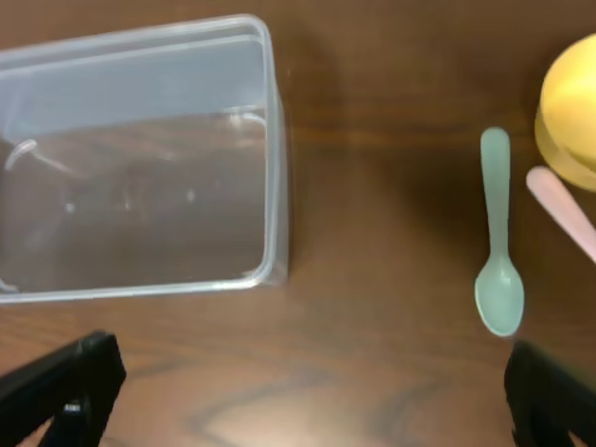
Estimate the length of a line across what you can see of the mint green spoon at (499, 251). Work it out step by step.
Actual size: about 15.9 cm
Endpoints: (499, 128), (499, 335)
Size in pixels = 335 - 128 = 207 px
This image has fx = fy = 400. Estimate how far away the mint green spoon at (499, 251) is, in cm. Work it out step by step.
Depth = focal length * actual size / size in pixels = 400 * 15.9 / 207 = 30.7 cm
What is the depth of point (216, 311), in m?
0.325
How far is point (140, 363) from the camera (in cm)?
32.5
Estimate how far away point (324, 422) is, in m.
0.293
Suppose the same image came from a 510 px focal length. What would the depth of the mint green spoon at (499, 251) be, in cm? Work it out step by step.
Depth = focal length * actual size / size in pixels = 510 * 15.9 / 207 = 39.2 cm
